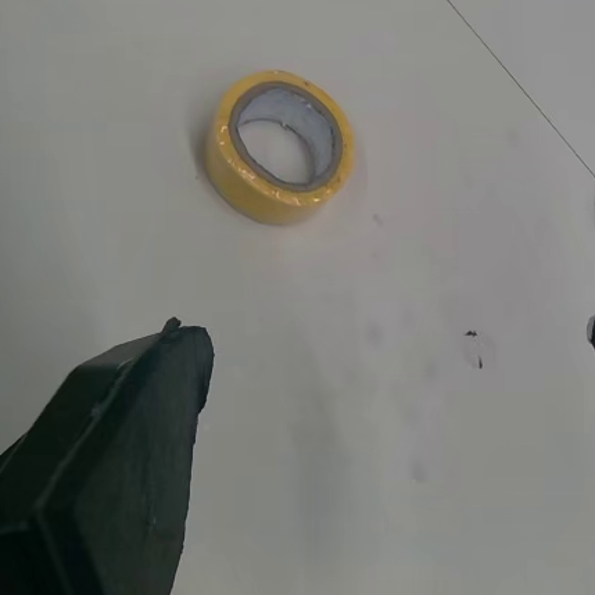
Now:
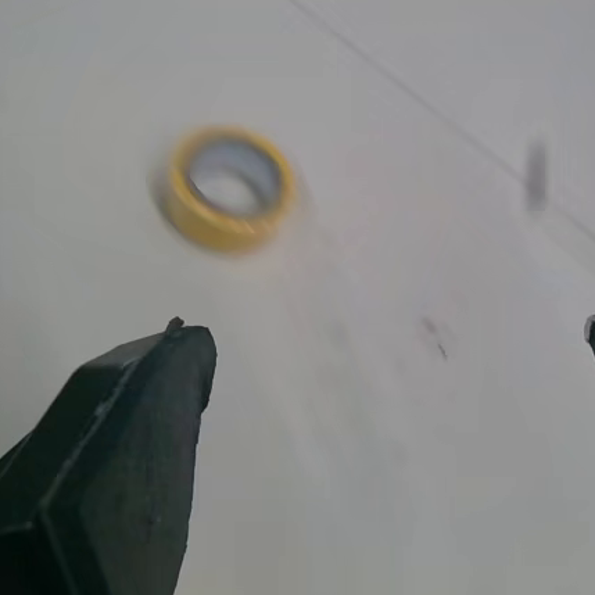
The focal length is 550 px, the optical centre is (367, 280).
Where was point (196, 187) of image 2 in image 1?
[241, 143]
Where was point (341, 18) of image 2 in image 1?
out of view
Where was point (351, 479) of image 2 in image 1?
[365, 498]
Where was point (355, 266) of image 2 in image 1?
[404, 257]
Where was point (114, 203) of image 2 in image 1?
[146, 145]
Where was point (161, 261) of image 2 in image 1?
[191, 222]
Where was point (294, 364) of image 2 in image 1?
[322, 361]
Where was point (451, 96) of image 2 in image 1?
[536, 70]
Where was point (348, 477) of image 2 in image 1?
[362, 497]
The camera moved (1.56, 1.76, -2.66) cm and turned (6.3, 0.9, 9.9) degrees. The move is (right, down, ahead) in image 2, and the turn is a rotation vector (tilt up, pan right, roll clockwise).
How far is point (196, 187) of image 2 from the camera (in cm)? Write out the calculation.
Match in image 1: (241, 143)
Lens distortion: small
With the camera's turn undone = (241, 143) rotated by (-6.3, -0.9, -9.9) degrees = (218, 229)
Parallax in y = 229 - 187 = 42 px
Pixels from centre = 229 - 280 = -51 px
Depth = (focal length * move down - pixels from centre * move ahead) / parallax = (550 * 1.76 - (-51) * (-2.66)) / 42 = (968 - 135.66) / 42 = 832.34 / 42 = 19.8 cm
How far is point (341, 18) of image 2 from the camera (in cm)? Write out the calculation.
Match in image 1: out of view, so can't triangulate
Depth ~ 29.8 cm
